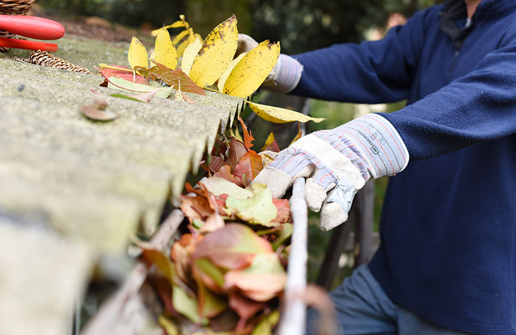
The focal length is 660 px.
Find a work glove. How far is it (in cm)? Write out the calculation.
Pixel: (337, 164)
Edges: (271, 191), (401, 140)
Apparent span = √((401 − 271)² + (191 − 140)²) = 140 px
Real span ≈ 19.8 cm
Depth = focal length × real span ÷ apparent span = 660 × 19.8 ÷ 140 = 93.3 cm
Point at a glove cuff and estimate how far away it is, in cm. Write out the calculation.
Pixel: (377, 144)
Edges: (352, 120), (402, 170)
Apparent span = √((402 − 352)² + (170 − 120)²) = 71 px
Real span ≈ 10.5 cm
Depth = focal length × real span ÷ apparent span = 660 × 10.5 ÷ 71 = 97.6 cm
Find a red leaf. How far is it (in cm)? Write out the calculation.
Pixel: (231, 247)
Edges: (193, 250), (269, 243)
Apparent span = √((269 − 193)² + (250 − 243)²) = 76 px
Real span ≈ 8.3 cm
Depth = focal length × real span ÷ apparent span = 660 × 8.3 ÷ 76 = 72.1 cm
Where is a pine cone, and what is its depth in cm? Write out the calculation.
Pixel: (53, 62)
Edges: (29, 55), (90, 72)
Apparent span = √((90 − 29)² + (72 − 55)²) = 63 px
Real span ≈ 10.2 cm
Depth = focal length × real span ÷ apparent span = 660 × 10.2 ÷ 63 = 106.9 cm
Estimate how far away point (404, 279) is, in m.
1.46
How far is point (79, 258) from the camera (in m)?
0.59
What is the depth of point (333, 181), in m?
0.92
